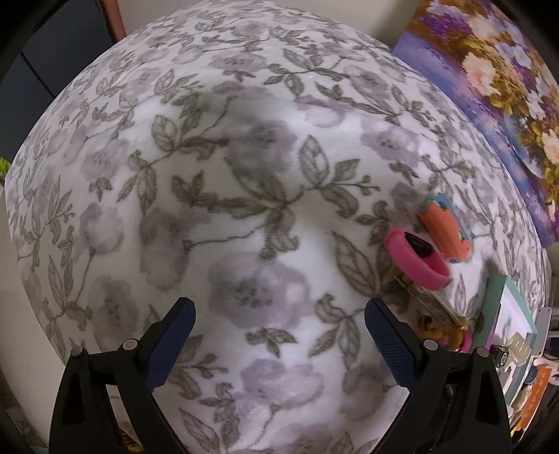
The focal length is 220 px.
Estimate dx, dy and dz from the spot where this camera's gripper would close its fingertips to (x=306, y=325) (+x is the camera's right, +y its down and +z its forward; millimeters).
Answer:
(21, 28, 17)

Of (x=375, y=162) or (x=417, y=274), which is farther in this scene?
(x=375, y=162)

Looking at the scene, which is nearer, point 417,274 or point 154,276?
point 417,274

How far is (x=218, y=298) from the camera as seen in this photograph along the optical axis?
14.6cm

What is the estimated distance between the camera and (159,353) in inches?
2.65

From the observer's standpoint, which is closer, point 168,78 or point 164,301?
point 164,301

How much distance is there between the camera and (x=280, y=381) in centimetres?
13.8

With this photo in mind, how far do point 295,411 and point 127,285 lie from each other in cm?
17.0

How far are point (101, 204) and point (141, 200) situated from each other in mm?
51

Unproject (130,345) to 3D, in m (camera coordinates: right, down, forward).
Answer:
(-0.059, 0.042, 0.063)

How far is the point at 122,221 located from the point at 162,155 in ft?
0.224

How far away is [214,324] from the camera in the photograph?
14.2cm

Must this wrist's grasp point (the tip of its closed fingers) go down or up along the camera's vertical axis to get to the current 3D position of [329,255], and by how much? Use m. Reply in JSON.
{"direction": "up", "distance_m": 0.023}

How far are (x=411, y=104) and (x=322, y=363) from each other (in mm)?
318

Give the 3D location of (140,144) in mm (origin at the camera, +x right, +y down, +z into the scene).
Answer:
(-133, -93, 162)

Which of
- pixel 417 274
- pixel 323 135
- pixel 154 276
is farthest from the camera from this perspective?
pixel 323 135

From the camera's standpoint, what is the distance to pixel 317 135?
0.580 ft

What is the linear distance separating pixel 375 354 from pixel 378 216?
118 millimetres

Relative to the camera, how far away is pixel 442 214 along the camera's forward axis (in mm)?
154

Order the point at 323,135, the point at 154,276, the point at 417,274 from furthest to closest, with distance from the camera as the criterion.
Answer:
the point at 323,135
the point at 154,276
the point at 417,274

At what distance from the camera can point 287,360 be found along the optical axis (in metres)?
0.141

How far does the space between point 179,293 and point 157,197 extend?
80mm

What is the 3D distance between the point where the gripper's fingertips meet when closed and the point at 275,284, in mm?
21

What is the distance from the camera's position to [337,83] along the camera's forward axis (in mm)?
196

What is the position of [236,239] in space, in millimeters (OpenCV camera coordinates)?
(-31, 0, 154)

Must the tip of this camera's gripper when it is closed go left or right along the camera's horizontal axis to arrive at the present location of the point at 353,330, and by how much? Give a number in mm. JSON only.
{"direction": "right", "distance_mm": 58}

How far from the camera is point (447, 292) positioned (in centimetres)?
16.2
